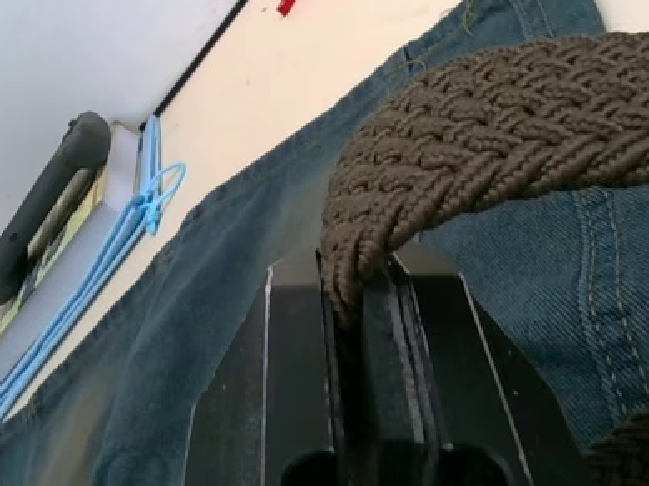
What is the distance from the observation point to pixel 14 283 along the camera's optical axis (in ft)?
2.05

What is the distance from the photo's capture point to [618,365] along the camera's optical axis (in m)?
0.14

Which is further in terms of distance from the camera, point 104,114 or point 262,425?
point 104,114

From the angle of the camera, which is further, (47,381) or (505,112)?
(47,381)

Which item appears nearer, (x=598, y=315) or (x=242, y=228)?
(x=598, y=315)

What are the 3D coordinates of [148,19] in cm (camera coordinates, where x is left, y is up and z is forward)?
(16.9, 21.5, 61.7)

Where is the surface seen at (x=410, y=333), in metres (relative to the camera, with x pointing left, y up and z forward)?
(-0.009, -0.010, 0.068)

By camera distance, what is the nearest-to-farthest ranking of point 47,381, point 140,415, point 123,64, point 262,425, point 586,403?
point 262,425
point 586,403
point 140,415
point 47,381
point 123,64

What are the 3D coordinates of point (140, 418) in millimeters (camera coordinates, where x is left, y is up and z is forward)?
(86, -81, 296)

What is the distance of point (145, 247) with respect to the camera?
0.51m

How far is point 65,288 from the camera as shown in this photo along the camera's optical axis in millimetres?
583

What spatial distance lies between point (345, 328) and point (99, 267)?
1.680 ft

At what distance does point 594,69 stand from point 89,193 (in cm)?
56.9

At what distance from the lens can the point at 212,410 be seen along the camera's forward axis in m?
0.07

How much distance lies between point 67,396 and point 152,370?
0.19m

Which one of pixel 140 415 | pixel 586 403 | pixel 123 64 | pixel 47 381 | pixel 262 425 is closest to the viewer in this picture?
pixel 262 425

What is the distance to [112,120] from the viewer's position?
2.200 ft

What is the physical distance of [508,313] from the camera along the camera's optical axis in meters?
0.17

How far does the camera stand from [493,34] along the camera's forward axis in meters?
0.25

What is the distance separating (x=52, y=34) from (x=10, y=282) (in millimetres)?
244

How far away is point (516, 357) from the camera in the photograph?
67 mm

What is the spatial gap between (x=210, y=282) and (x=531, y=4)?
0.661 feet
